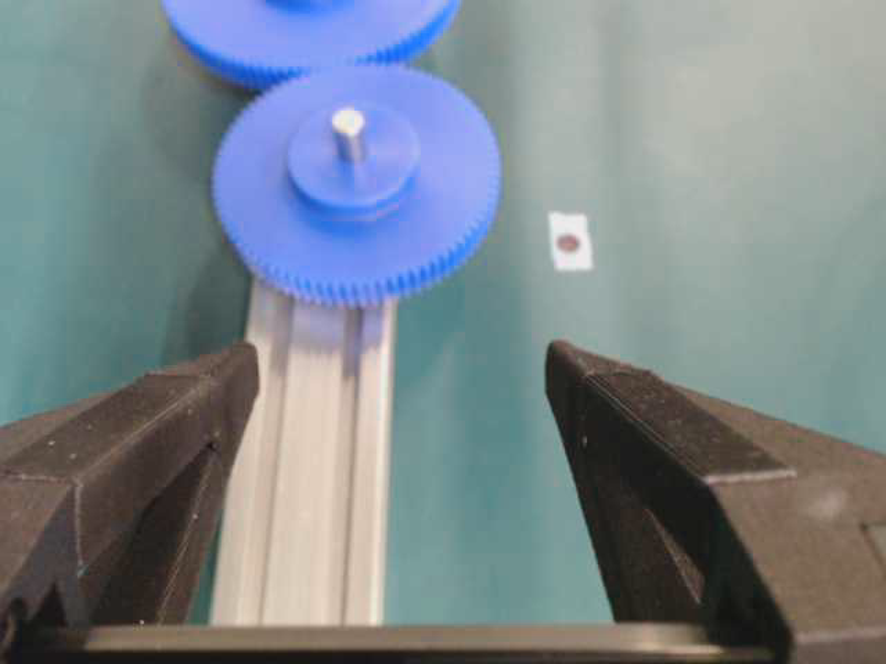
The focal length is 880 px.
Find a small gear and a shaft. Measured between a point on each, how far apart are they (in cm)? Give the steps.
Small gear: at (416, 194), depth: about 36.5 cm
Shaft: at (349, 132), depth: about 34.8 cm
Gap across the image: about 3.4 cm
Depth gap = 36.5 - 34.8 = 1.7 cm
Straight-line distance = sqrt(gap across the image^2 + depth gap^2) = sqrt(3.4^2 + 1.7^2) = 3.8 cm
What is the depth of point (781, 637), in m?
0.084
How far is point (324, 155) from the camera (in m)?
0.366
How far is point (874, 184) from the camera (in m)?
0.426
